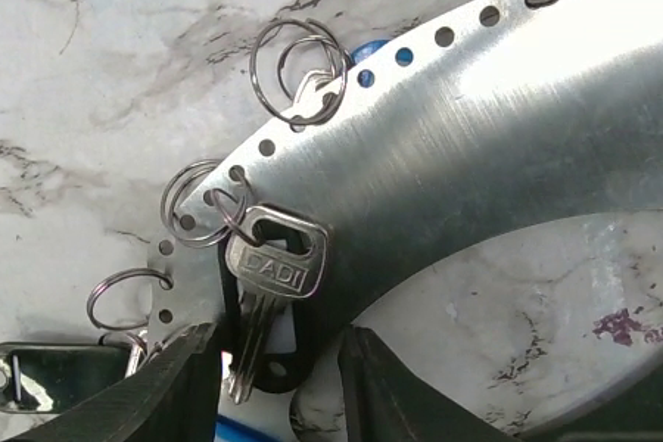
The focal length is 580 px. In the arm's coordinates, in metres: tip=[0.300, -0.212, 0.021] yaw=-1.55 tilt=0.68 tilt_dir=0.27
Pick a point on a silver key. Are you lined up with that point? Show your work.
Silver key: pixel (279, 277)
Where the gripper would land if it went straight down: (285, 335)
Gap right in the image: about -0.001 m
Gap up in the image: about 0.016 m
Image right, in the arm's axes = (cos(yaw), sin(yaw)) = (cos(-1.55), sin(-1.55)) = (0.021, -1.000)
Image up, in the arm's axes = (-sin(yaw), cos(yaw)) = (1.000, 0.021)
Move = gap right * image right + gap up * image up = -0.001 * (0.021, -1.000) + 0.016 * (1.000, 0.021) = (0.016, 0.001) m
Target = tip + move = (0.300, -0.212) + (0.016, 0.001) = (0.316, -0.211) m
Distance to move = sqrt(0.016^2 + 0.001^2) = 0.016 m
Lined up (within 0.02 m)? 0.016 < 0.02, so yes
